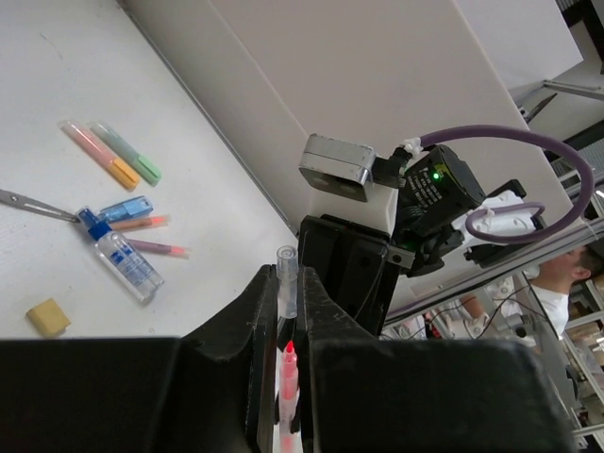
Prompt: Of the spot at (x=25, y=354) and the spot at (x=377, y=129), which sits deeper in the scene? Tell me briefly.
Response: The spot at (x=377, y=129) is more distant.

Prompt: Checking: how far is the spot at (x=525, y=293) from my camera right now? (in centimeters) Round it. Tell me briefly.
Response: Approximately 97 cm.

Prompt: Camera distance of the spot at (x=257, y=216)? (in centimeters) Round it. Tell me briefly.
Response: About 79 cm from the camera.

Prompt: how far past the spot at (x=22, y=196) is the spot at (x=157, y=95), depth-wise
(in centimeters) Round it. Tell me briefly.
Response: It's 31 cm farther away.

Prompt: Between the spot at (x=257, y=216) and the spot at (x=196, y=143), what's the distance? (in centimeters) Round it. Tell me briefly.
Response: Close to 19 cm.

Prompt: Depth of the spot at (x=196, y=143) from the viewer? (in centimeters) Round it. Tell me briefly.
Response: Close to 74 cm.

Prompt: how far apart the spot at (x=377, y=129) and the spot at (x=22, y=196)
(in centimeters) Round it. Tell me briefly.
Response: approx 65 cm

